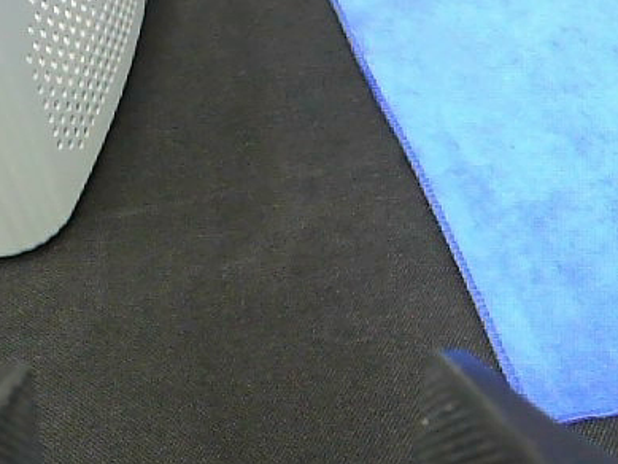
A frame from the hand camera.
need to line the fingers up with the towel at 572,97, which way, left or right? Answer none if you can't see it. -> Right.
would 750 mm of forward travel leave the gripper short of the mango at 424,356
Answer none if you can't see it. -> none
